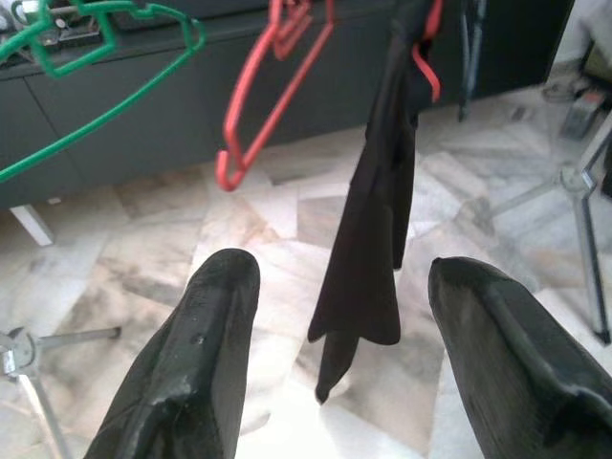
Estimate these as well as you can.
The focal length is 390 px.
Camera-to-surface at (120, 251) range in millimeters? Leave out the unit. 1201
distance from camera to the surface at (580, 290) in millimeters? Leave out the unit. 971
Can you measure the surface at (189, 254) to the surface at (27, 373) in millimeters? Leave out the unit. 575
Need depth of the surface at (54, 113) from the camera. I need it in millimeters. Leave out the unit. 920
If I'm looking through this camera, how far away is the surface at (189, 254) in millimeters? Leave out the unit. 1165
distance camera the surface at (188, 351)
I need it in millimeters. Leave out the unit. 59
